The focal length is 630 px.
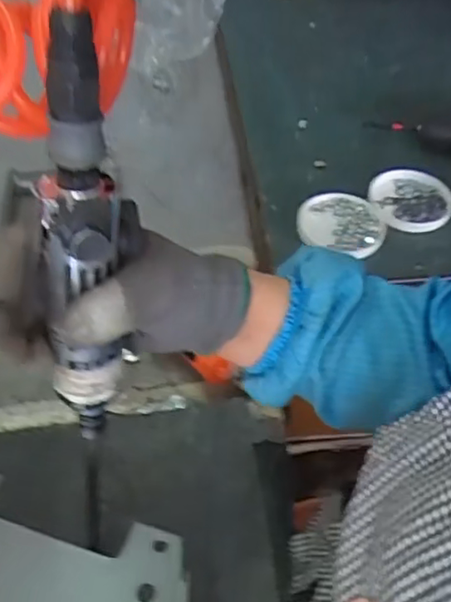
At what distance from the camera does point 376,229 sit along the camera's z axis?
0.76m

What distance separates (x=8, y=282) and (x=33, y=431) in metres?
0.32

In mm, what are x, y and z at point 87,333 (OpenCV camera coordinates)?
(-68, 16, 310)

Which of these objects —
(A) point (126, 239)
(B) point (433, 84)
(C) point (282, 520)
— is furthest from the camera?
(B) point (433, 84)

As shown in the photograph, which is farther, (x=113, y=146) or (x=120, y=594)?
(x=113, y=146)

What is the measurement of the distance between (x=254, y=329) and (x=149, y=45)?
83.7 centimetres

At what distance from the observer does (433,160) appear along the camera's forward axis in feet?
2.87

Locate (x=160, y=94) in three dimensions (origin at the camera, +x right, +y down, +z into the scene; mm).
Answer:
(-104, -332, 1005)

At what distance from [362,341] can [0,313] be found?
22.1 centimetres

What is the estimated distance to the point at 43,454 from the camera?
57.2cm

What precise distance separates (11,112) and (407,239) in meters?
0.57

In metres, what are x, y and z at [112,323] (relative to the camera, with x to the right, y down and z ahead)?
(-0.056, 0.011, 0.313)

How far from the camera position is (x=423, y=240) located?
763 mm

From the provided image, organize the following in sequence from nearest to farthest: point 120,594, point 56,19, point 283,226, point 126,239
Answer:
point 56,19 < point 126,239 < point 120,594 < point 283,226

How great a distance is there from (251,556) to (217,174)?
20.06 inches

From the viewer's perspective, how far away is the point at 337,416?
0.42 metres

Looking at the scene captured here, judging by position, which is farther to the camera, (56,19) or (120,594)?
(120,594)

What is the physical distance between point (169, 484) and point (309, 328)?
0.839 ft

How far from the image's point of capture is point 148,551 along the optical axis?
371mm

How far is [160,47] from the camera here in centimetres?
111.0

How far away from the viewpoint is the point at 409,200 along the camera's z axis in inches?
31.94

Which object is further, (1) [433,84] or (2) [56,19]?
(1) [433,84]

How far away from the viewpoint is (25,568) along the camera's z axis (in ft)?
1.20
